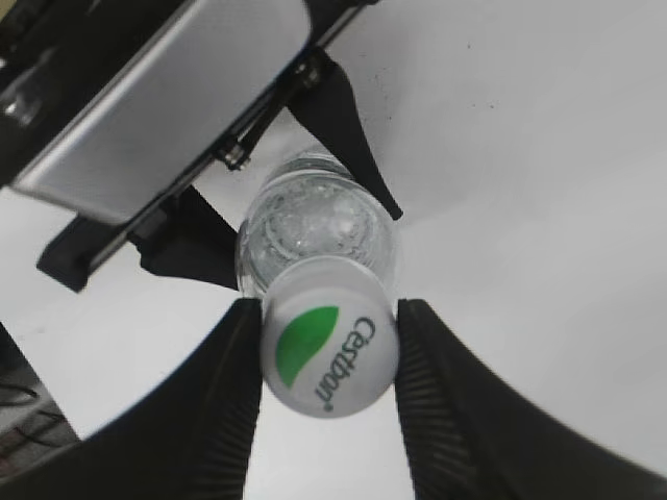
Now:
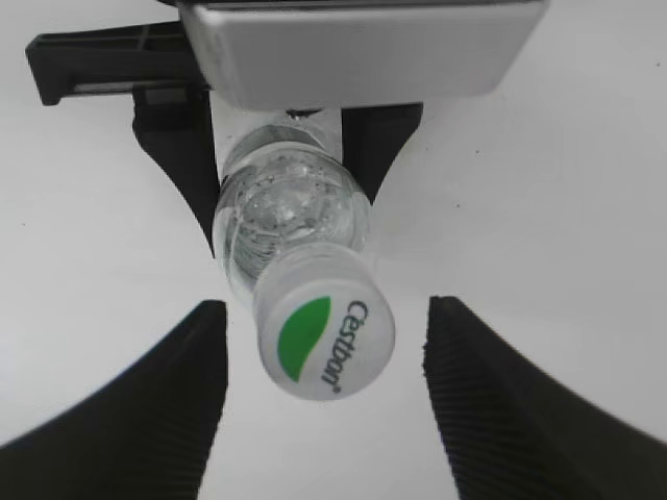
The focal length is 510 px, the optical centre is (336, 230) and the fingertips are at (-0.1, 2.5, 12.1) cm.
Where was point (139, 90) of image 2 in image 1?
[131, 233]
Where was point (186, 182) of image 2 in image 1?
[208, 270]
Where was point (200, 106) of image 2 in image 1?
[179, 213]
